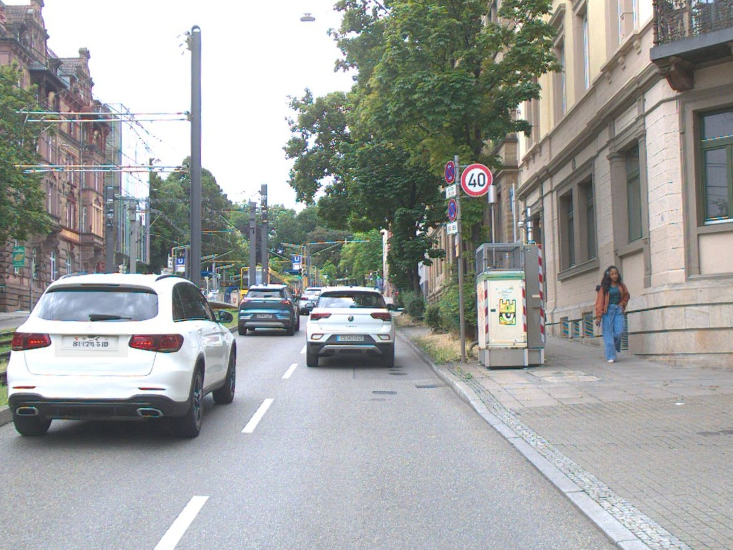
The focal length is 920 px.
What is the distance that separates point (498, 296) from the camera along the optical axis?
51.7ft

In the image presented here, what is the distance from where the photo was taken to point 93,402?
8068mm

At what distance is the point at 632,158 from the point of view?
18.6 meters

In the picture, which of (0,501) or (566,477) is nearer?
(0,501)

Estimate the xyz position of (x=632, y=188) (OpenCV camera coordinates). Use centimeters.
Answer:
(533, -166, 1840)

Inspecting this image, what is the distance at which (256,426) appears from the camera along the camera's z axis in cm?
1051

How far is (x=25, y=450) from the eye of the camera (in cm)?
870

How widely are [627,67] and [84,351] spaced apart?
13.0 metres

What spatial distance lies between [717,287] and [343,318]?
6676 mm

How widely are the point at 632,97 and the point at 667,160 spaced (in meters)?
1.81

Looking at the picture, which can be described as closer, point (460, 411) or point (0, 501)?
point (0, 501)

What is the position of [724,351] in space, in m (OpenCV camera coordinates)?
(5.78, 1.18, 14.79)

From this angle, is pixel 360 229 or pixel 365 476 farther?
pixel 360 229

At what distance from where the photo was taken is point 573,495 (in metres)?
6.83

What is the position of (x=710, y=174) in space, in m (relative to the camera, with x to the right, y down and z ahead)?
(5.53, -1.55, 14.78)

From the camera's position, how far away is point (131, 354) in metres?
8.25

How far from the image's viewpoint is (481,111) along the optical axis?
17417 millimetres

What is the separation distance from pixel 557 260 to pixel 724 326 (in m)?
10.1

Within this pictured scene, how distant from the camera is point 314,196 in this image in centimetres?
3918

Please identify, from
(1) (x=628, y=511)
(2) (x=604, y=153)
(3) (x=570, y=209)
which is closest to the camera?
(1) (x=628, y=511)

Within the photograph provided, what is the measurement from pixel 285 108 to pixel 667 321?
2729 cm

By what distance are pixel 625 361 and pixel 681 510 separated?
10771 millimetres

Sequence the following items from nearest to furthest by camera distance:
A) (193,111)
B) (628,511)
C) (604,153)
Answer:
1. (628,511)
2. (604,153)
3. (193,111)
